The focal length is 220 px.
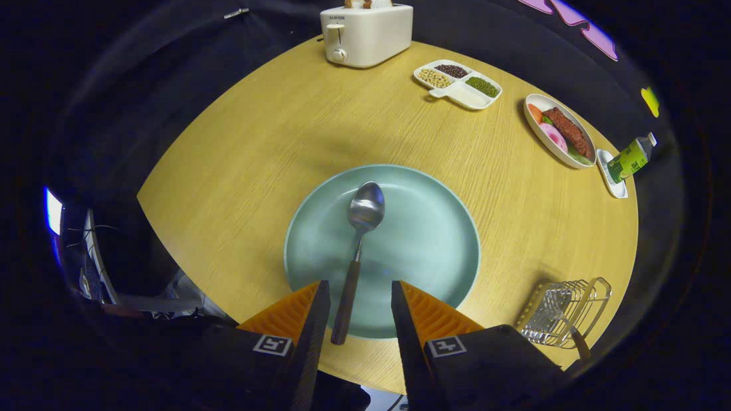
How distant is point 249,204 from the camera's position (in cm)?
26.1

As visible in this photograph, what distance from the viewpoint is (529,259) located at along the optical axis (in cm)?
21.7

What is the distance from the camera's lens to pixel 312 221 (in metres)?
0.230

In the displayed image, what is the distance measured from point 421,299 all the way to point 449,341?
0.167 feet

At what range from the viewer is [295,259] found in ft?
0.686

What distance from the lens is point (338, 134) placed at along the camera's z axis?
11.84 inches

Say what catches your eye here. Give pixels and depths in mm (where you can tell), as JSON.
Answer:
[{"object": "green bottle", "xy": [630, 158]}, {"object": "spoon", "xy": [357, 255], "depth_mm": 219}, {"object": "white toaster", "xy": [367, 33]}, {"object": "wire cutlery holder", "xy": [569, 310]}, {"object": "round wooden table", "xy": [255, 153], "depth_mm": 294}, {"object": "pale green plate", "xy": [428, 246], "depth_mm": 225}]

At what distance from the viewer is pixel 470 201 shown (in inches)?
9.96

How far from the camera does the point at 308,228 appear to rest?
22.6cm

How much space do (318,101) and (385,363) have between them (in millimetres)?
448

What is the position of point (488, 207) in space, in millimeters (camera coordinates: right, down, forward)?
(158, 4, 249)

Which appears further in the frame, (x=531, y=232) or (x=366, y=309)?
(x=531, y=232)

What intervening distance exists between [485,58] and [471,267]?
66.5cm

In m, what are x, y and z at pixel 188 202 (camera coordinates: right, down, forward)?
(-0.285, -0.003, 0.265)

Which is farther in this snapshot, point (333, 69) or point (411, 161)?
point (333, 69)

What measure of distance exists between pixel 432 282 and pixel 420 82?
0.386m

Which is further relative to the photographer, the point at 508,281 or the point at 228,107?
the point at 228,107

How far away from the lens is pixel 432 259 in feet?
0.718
